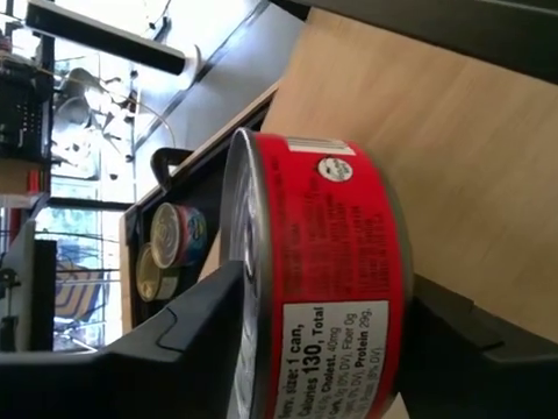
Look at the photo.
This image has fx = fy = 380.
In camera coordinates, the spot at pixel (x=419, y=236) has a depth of 0.12 m.
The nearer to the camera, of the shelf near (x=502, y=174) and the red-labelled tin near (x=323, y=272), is the red-labelled tin.
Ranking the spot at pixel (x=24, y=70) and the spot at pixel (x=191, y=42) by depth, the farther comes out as the spot at pixel (x=191, y=42).
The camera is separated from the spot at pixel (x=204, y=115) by 2.29 m.
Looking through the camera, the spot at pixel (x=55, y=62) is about 2.31 m away.
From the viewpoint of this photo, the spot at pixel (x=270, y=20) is 1.89 m away.
